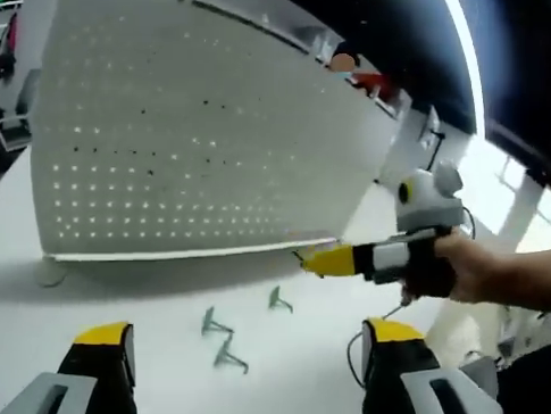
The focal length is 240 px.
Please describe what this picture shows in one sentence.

A perforated panel stands on a white table with three small green pieces in front of it, while a person's hand at the right holds a device with a yellow tip and two more yellow-tipped fingers appear at the bottom edge.

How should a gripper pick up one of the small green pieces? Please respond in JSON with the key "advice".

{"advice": "Close the fingertips gently around the narrow stem of one piece, keeping clear of the neighbouring pieces, and then lift it straight up."}

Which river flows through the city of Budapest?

The Danube

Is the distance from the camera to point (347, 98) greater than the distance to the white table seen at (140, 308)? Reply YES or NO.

YES

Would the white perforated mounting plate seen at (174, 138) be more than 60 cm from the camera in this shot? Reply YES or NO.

NO

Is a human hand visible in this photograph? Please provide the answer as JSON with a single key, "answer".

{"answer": "yes"}

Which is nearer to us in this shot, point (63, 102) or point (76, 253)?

Point (63, 102)

